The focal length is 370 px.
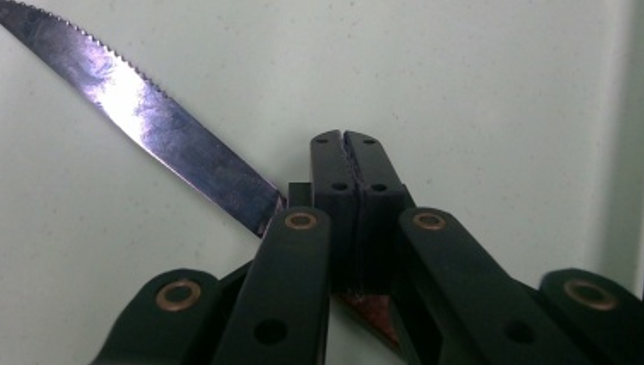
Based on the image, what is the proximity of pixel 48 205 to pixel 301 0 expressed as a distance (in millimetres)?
94

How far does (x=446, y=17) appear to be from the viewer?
0.405ft

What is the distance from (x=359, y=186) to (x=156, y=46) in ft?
0.24

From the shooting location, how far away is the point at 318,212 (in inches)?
3.04

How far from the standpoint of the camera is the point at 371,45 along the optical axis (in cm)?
11.8

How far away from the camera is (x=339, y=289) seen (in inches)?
3.35

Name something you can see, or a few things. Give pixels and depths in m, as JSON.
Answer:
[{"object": "serrated blade", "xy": [149, 116], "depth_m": 0.104}]

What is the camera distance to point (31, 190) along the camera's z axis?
0.321 ft

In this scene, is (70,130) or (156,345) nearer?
(156,345)

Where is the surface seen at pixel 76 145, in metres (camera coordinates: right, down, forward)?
(-0.068, -0.010, 0.101)

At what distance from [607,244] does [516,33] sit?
0.08m

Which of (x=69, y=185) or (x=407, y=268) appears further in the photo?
(x=69, y=185)

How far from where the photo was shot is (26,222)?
97 mm

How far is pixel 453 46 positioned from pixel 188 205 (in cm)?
9.9

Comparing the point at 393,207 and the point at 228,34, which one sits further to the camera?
the point at 228,34

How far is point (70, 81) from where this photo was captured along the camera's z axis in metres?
0.10

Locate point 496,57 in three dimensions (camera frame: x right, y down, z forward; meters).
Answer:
(0.059, -0.043, 0.126)

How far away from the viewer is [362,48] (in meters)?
0.12
